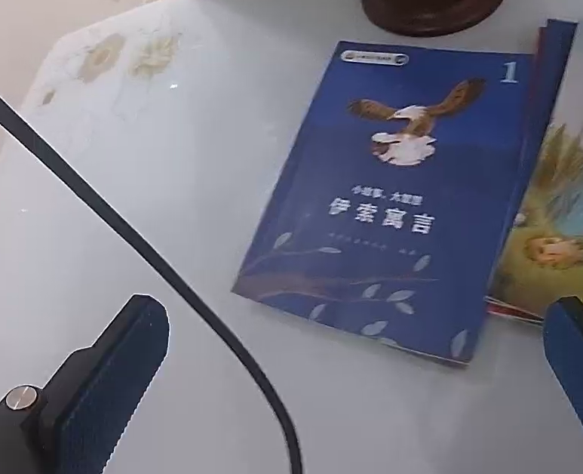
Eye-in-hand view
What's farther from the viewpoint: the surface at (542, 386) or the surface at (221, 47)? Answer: surface at (221, 47)
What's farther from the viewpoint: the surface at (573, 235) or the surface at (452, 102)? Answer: surface at (452, 102)
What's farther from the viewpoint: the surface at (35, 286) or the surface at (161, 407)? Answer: surface at (35, 286)
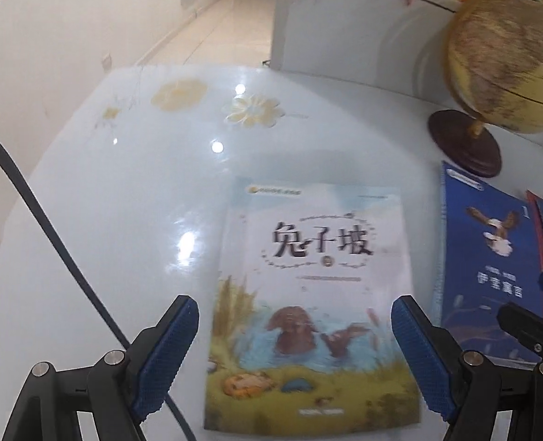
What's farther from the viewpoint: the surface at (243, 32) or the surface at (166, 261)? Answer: surface at (243, 32)
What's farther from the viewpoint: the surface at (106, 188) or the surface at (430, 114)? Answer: surface at (430, 114)
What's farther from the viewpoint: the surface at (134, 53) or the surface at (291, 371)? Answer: surface at (134, 53)
